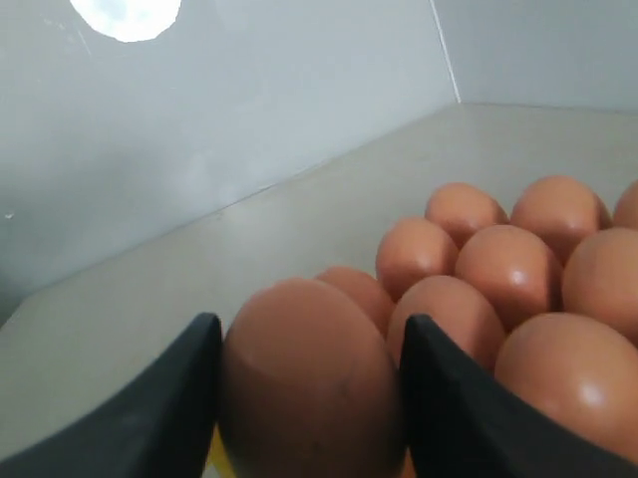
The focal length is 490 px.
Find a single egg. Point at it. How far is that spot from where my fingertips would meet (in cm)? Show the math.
Where the fingertips would meet: pixel (314, 348), depth ≈ 12.0 cm
Single egg: pixel (304, 398), depth ≈ 9.0 cm
Forward = object depth - fingertip depth = 9.0 - 12.0 = -3.0 cm
Right of the fingertips ≈ -0.2 cm
Down from the fingertips ≈ 0.1 cm
Straight-line distance = √(forward² + right² + down²) = √((-3.0)² + (-0.2)² + 0.1²) = 3.0 cm
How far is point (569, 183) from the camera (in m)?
0.228
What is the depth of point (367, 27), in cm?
69.6
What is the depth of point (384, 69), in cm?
72.0
